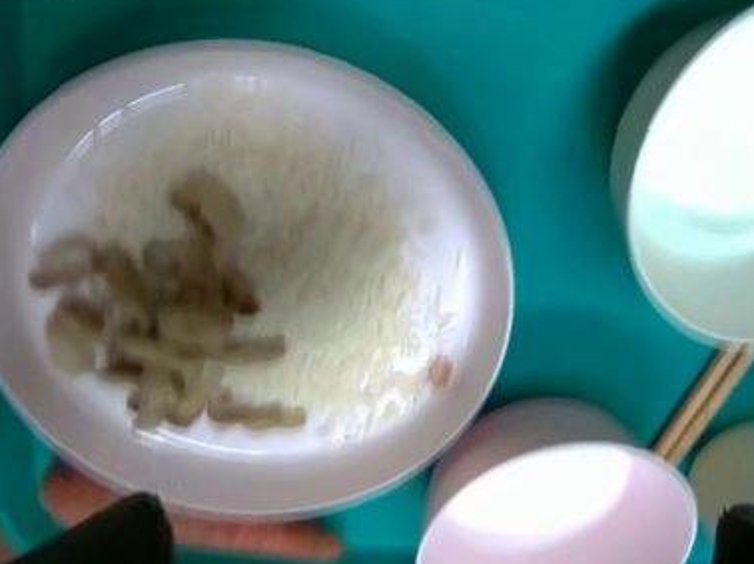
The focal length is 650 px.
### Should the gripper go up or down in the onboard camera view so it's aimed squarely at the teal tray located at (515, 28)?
Up.

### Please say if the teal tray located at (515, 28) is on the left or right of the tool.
Right.

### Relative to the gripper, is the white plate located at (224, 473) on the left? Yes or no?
Yes.

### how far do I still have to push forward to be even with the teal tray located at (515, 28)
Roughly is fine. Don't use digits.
Seventeen centimetres.

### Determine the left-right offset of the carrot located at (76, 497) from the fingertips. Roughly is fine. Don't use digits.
Left fourteen centimetres.

